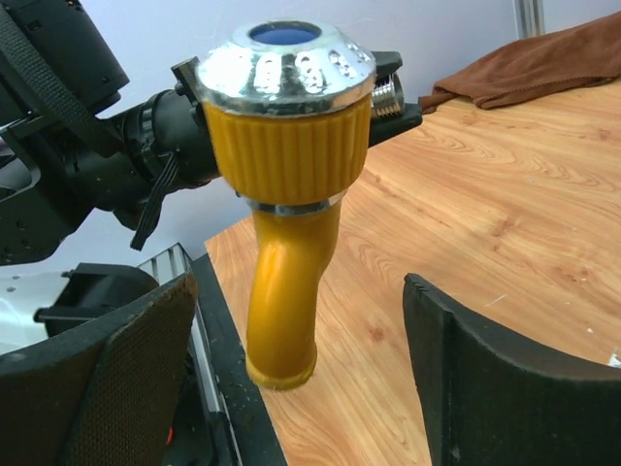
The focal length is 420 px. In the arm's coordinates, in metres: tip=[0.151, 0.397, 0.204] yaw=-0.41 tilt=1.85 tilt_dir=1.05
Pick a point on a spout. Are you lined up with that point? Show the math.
Spout: pixel (286, 185)
Where the gripper would land if it went straight down: below the picture
Error right in the picture ≈ 0.021 m
Error up in the picture ≈ -0.035 m (as if seen from straight overhead; perspective puts the point's pixel above the landing spot)
Picture right, in the arm's axes = (cos(yaw), sin(yaw)) = (cos(-0.41), sin(-0.41)) = (0.917, -0.399)
Picture up, in the arm's axes = (-sin(yaw), cos(yaw)) = (0.399, 0.917)
Move = error right * picture right + error up * picture up = 0.021 * (0.917, -0.399) + (-0.035) * (0.399, 0.917) = (0.005, -0.040) m
Target = tip + move = (0.151, 0.397) + (0.005, -0.040) = (0.156, 0.357) m
Distance to move = sqrt(0.005^2 + (-0.040)^2) = 0.040 m
Lined up (within 0.02 m)? 0.040 >= 0.02, so no
